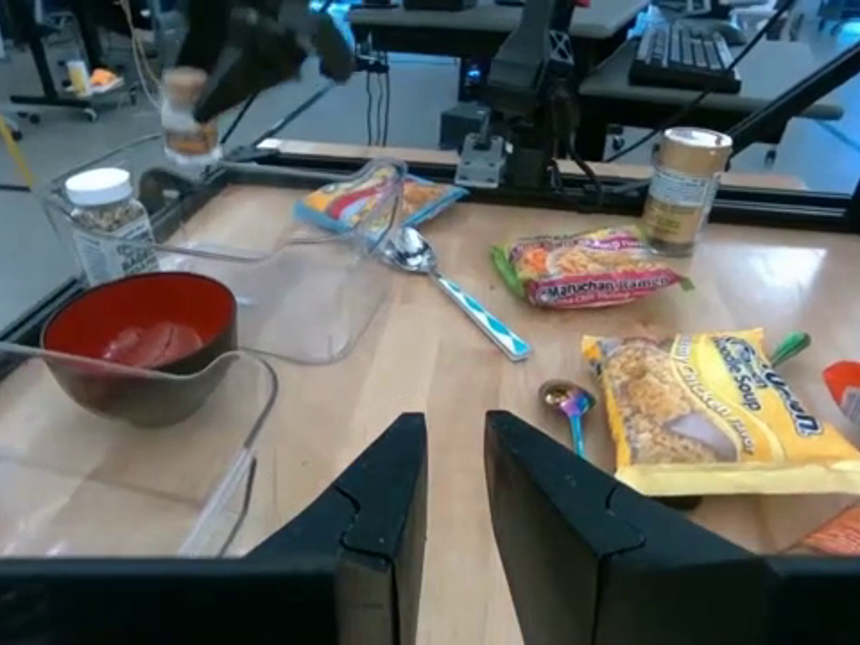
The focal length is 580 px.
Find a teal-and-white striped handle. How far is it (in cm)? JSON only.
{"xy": [507, 341], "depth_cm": 43.1}
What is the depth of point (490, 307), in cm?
48.9
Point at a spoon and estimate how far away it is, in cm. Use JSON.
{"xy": [409, 251], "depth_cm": 53.7}
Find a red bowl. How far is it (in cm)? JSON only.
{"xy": [149, 321], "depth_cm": 39.3}
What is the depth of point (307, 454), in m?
0.351
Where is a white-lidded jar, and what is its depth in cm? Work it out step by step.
Position in the image: (110, 214)
Edge pixels: (72, 232), (147, 214)
Span in the image = √((147 − 72)² + (232 − 214)²) = 77 px
Actual span ≈ 5.4 cm
Depth = focal length × actual span ÷ span in the image = 580 × 5.4 ÷ 77 = 40.7 cm
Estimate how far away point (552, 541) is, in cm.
7.2
